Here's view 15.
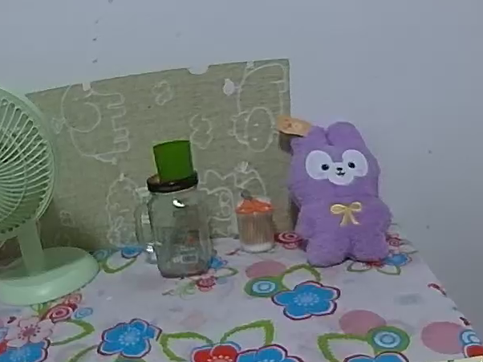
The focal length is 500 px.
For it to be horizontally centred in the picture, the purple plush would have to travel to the left.
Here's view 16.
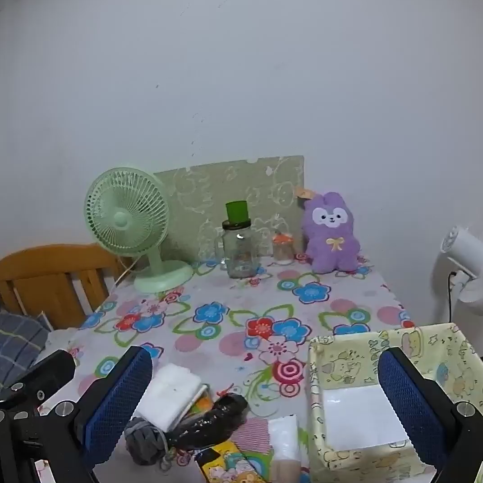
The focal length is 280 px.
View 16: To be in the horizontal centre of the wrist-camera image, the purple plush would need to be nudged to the left.
